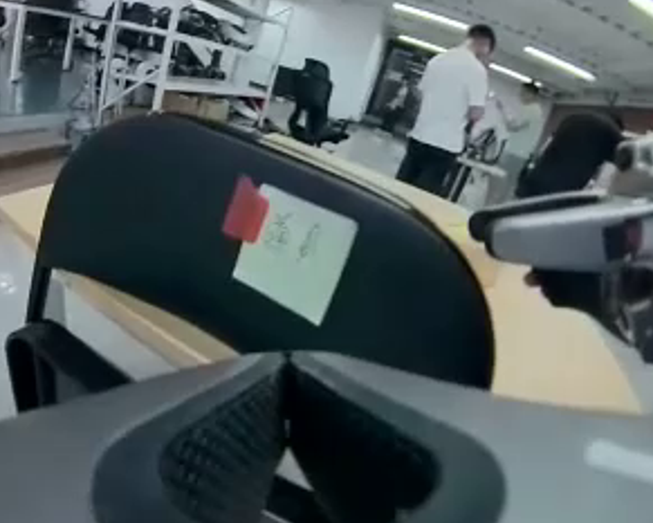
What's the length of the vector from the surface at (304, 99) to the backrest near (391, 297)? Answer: 3.04m.
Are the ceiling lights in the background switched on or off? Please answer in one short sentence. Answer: The ceiling lights are switched on.
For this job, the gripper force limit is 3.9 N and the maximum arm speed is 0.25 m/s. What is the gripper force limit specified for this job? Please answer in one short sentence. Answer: The gripper force limit is 3.9 N.
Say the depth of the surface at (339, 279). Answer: 0.24m.
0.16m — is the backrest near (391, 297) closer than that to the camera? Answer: No.
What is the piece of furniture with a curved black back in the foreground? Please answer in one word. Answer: Chair
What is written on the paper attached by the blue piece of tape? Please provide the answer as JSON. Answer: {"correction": "The piece of tape on the paper is red, not blue.", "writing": "The handwriting on the paper is too blurry to read."}
